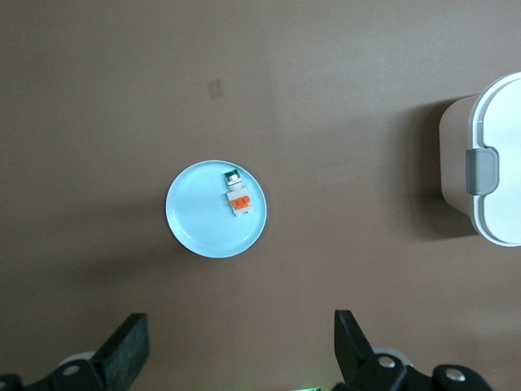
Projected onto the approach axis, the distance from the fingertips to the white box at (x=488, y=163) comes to 26.2 centimeters.
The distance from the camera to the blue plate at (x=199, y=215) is 59.0 centimeters.
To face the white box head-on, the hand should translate 31.0 centimeters to the right and 8.7 centimeters up.
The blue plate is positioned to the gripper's left.
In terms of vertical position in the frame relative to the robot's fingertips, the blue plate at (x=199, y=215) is further up.
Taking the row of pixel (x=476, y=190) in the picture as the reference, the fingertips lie below it.
